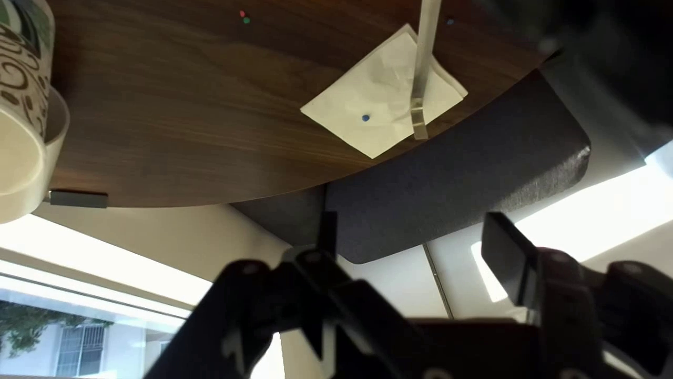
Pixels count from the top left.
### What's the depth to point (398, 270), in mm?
Somewhere near 1588 mm.

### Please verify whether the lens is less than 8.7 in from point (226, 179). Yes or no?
No.

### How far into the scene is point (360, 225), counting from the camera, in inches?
It's roughly 54.5 in from the lens.

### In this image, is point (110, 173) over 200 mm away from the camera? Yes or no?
Yes.

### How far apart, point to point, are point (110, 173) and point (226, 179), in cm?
About 11.2 cm.

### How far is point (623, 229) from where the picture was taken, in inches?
About 55.4 in.

